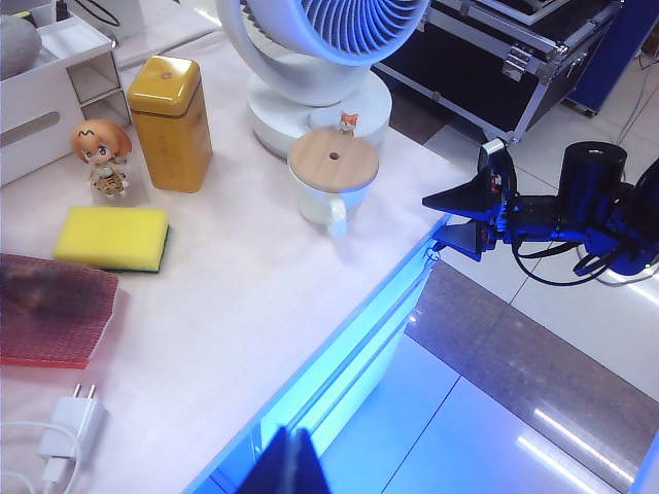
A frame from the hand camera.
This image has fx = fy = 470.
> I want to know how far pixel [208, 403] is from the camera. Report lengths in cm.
43.2 cm
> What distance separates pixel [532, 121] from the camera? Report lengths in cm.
170.1 cm
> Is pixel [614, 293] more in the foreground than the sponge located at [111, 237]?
No
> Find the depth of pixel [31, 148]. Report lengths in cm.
56.1 cm
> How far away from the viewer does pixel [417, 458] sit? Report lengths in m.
1.145 m
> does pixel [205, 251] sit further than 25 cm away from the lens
Yes
